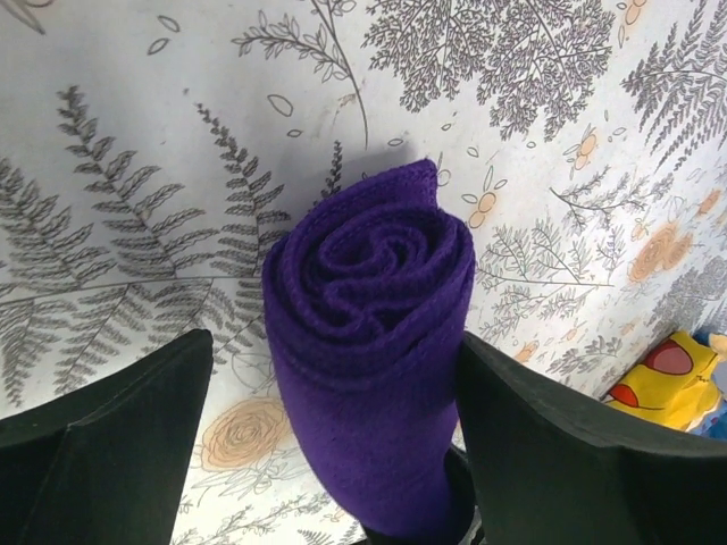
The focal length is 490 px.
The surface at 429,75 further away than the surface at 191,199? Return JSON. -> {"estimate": true}
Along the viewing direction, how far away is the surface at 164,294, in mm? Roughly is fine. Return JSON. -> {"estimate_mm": 139}
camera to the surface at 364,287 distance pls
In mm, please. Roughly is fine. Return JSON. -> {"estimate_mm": 126}
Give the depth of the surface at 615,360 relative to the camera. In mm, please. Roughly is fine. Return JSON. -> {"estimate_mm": 415}
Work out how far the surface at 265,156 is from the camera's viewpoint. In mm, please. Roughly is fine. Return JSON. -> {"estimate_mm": 135}
